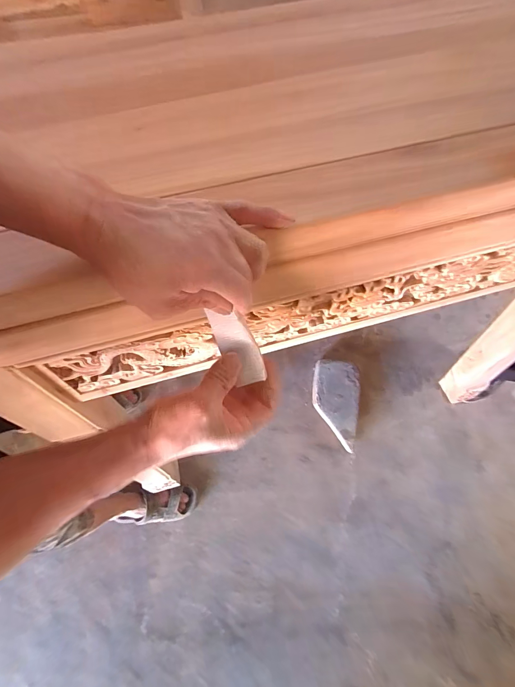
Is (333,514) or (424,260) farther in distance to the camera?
(333,514)

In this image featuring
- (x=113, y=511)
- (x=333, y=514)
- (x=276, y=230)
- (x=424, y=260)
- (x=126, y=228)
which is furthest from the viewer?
(x=333, y=514)

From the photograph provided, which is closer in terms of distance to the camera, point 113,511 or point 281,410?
point 113,511

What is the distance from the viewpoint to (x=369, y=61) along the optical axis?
460 millimetres

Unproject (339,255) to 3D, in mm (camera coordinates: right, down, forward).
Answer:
(85, -90, 352)

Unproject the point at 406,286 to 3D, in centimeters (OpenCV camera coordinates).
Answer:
(19.8, -7.5, 45.4)

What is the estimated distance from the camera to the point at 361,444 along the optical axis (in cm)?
115.1

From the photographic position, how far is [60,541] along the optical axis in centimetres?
68.0

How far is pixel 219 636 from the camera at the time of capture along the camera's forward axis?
994 mm

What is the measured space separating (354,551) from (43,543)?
883mm

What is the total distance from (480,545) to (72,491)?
123.8cm

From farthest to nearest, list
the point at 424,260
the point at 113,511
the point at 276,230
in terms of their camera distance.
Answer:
the point at 113,511, the point at 424,260, the point at 276,230

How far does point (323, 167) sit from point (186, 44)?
37.6 centimetres

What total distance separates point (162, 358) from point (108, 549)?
93.2cm

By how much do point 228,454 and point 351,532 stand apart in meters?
0.482

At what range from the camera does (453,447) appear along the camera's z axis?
44.27 inches

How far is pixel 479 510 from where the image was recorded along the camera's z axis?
1080 mm

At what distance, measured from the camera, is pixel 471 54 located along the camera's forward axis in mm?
454

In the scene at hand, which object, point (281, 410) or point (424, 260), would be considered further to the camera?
point (281, 410)

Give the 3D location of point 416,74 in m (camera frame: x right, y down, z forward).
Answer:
(0.203, -0.342, 0.437)

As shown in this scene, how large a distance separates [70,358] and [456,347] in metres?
1.252

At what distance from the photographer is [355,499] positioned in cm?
114.2

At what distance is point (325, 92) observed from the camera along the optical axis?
0.421 meters
